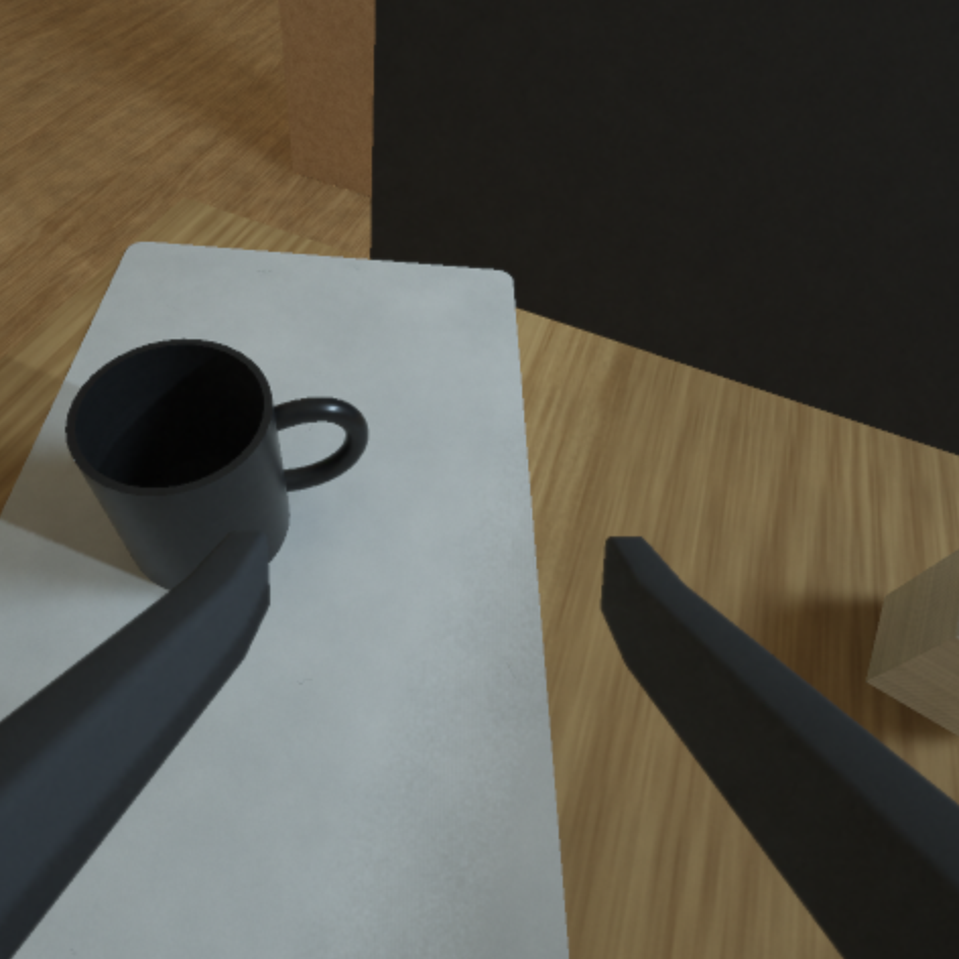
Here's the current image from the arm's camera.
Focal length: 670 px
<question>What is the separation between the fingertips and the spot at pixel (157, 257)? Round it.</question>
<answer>33 cm</answer>
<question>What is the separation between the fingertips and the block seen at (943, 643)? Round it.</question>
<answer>21 cm</answer>
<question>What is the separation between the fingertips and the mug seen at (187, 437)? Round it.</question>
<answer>19 cm</answer>
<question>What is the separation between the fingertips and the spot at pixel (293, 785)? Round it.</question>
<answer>15 cm</answer>
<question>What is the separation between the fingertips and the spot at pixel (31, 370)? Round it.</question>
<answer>29 cm</answer>
